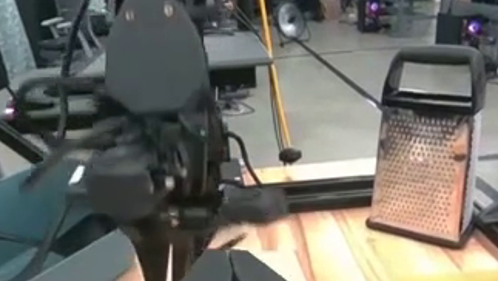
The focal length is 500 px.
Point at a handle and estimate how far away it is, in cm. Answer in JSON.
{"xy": [435, 56], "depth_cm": 59.7}
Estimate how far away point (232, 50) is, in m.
1.30
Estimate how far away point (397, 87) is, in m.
0.64
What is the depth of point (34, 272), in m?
0.61
